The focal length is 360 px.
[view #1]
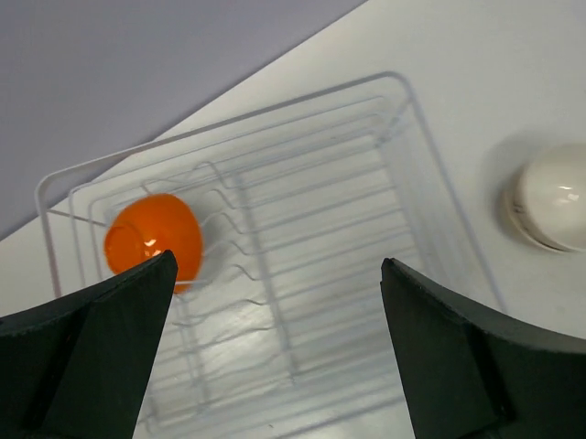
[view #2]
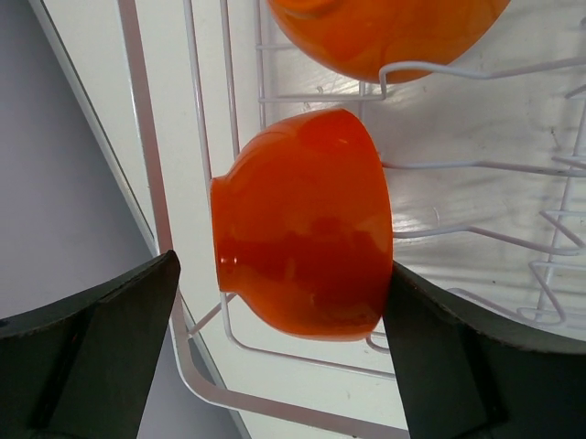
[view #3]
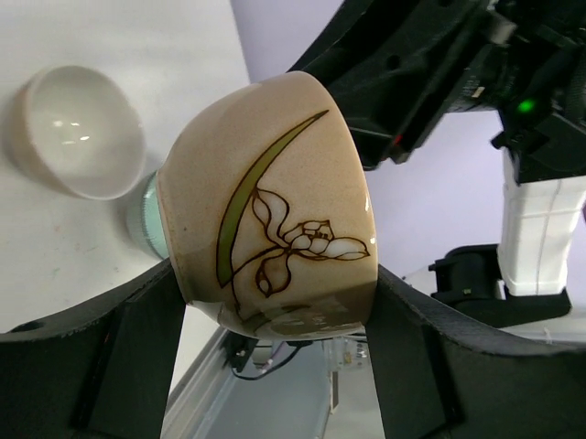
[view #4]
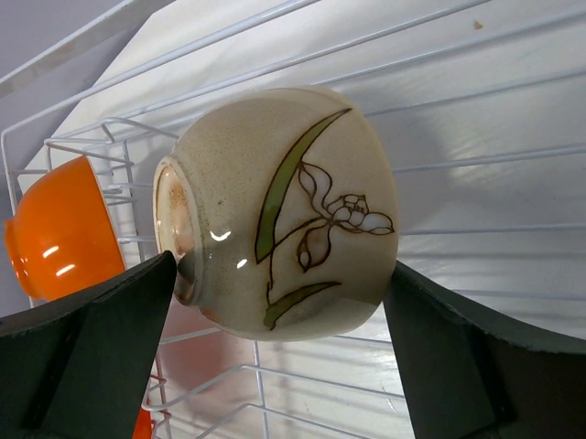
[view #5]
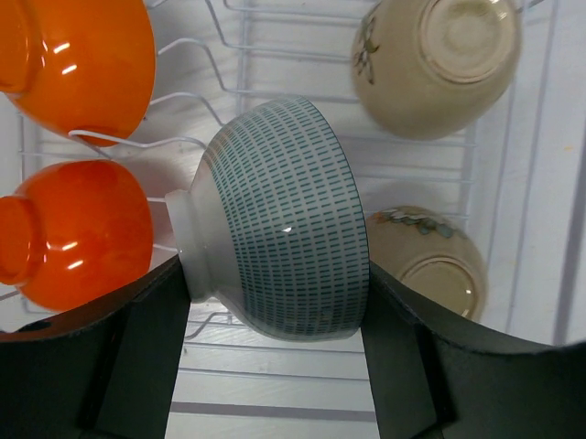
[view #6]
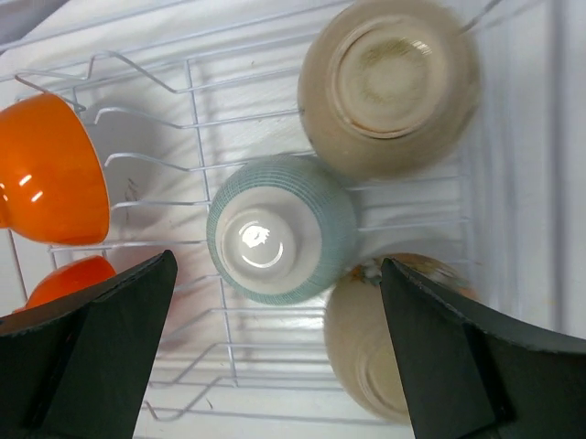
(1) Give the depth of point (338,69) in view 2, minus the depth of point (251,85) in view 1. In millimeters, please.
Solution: -344 mm
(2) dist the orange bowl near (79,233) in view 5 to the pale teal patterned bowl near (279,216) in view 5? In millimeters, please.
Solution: 151 mm
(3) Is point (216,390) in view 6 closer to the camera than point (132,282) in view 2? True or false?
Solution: False
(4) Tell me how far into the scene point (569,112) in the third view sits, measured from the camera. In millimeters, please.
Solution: 231 mm
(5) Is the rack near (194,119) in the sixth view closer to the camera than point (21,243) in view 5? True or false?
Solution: False
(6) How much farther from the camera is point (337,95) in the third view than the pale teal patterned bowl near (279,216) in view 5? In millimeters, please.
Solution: 59 mm
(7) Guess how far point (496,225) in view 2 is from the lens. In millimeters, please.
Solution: 225 mm
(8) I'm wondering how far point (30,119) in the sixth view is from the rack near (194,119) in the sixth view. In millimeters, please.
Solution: 112 mm
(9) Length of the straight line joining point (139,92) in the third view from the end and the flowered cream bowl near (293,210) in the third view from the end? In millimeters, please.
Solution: 248 mm
